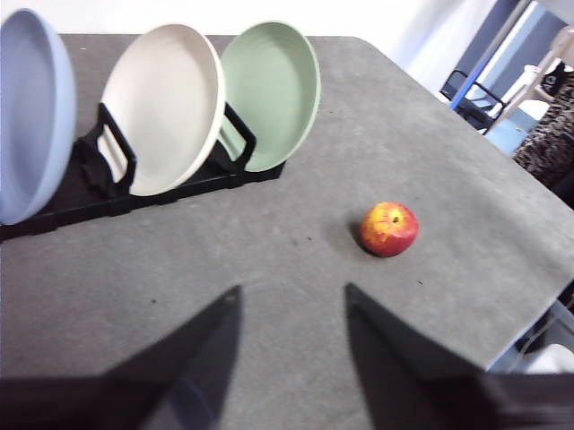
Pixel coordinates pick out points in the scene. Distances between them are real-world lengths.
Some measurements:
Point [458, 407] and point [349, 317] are 6.2 cm apart.
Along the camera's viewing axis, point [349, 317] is 12.1 cm out.
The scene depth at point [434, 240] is 64.1 cm.
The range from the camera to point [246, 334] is 42.8 cm.
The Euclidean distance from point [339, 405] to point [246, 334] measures 11.7 cm.
